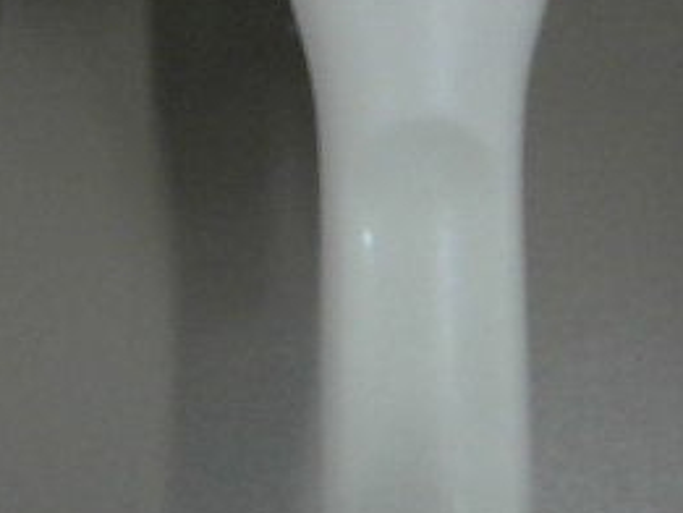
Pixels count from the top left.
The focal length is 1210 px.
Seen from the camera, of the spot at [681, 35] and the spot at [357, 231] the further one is the spot at [681, 35].
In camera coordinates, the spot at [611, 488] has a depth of 233 mm.
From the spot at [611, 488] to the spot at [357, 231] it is 128 mm.
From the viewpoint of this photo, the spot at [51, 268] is 213 mm away.
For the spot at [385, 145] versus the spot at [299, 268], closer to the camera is the spot at [385, 145].
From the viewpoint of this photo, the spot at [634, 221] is 216 mm away.
